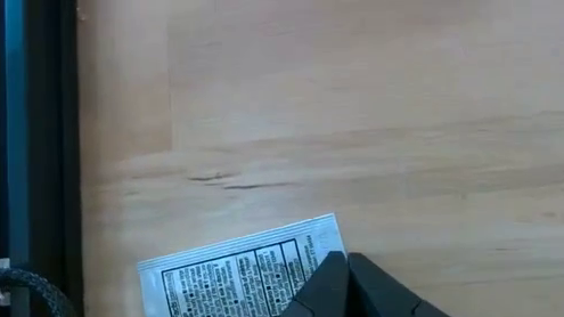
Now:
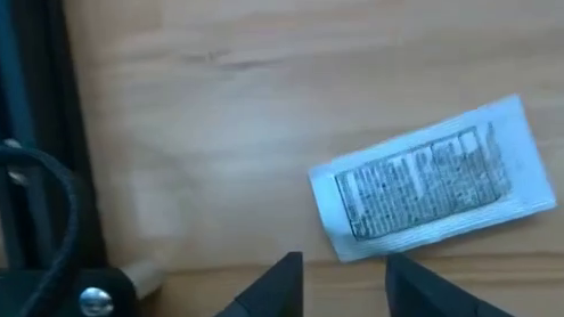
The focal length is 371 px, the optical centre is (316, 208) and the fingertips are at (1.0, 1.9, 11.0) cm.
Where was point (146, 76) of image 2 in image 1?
[150, 193]
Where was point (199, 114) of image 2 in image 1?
[200, 233]
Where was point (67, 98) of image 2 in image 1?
[68, 213]
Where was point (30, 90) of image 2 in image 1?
[32, 208]
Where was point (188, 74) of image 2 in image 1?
[192, 193]
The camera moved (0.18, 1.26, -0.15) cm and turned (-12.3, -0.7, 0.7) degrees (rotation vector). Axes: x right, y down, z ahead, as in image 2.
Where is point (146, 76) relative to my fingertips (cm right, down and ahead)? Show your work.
In image 1: (150, 193)
Lens distortion: small
Corrected for the turn = (150, 193) rotated by (12.3, 0.7, -0.7) degrees = (150, 114)
Parallax in y = 114 - 76 = 38 px
Pixels from centre = 114 - 208 = -94 px
Depth = (focal length · move down - pixels from centre · move ahead) / parallax = (371 · 1.26 - (-94) · (-0.15)) / 38 = (467.46 - 14.1) / 38 = 453.36 / 38 = 11.9 cm
Right of the camera = (x - centre x) · depth / focal length = (146 - 316) · 11.9 / 371 = -5.5 cm
Down from the camera = (y - centre y) · depth / focal length = (76 - 208) · 11.9 / 371 = -4.2 cm
Offset = (right, down, depth) - fingertips = (-5.5, -4.2, 11.9) - (1.0, 1.9, 11.0) = (-6.5, -6.1, 0.9) cm
If I closed now, would that point be between the fingertips? no
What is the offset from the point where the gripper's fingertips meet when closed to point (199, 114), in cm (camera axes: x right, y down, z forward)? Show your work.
In image 1: (200, 233)
Lens distortion: small
Corrected for the turn = (200, 233) rotated by (12.3, 0.7, -0.7) degrees = (204, 154)
Parallax in y = 154 - 114 = 40 px
Pixels from centre = 154 - 208 = -54 px
Depth = (focal length · move down - pixels from centre · move ahead) / parallax = (371 · 1.26 - (-54) · (-0.15)) / 40 = (467.46 - 8.1) / 40 = 459.36 / 40 = 11.5 cm
Right of the camera = (x - centre x) · depth / focal length = (199 - 316) · 11.5 / 371 = -3.6 cm
Down from the camera = (y - centre y) · depth / focal length = (114 - 208) · 11.5 / 371 = -2.9 cm
Offset = (right, down, depth) - fingertips = (-3.6, -2.9, 11.5) - (1.0, 1.9, 11.0) = (-4.6, -4.8, 0.5) cm
If I closed now, would that point be between the fingertips? no
